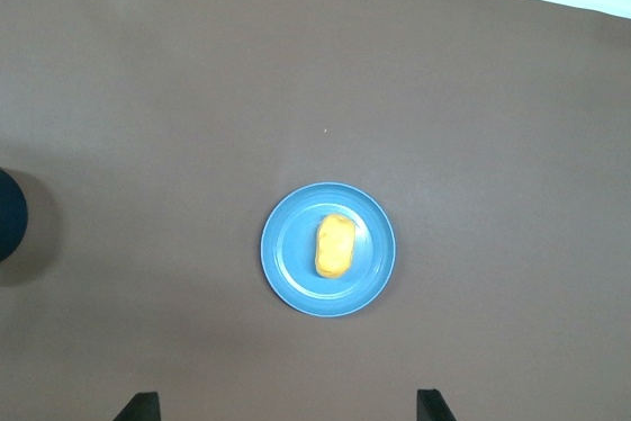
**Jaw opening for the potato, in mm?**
~53 millimeters

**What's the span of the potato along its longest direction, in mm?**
~94 millimeters

